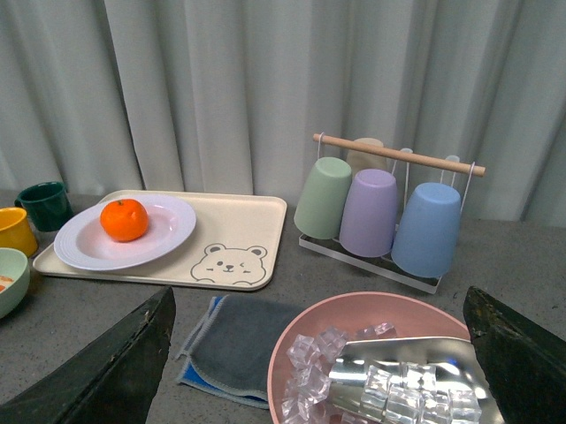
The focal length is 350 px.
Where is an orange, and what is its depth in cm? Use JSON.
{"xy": [125, 220], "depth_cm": 57.5}
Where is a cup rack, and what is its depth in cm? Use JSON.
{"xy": [384, 267], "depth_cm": 52.9}
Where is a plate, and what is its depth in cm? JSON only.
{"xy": [83, 245], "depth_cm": 56.8}
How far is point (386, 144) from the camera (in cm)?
63.5
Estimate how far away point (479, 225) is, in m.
0.66
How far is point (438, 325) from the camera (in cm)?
33.6
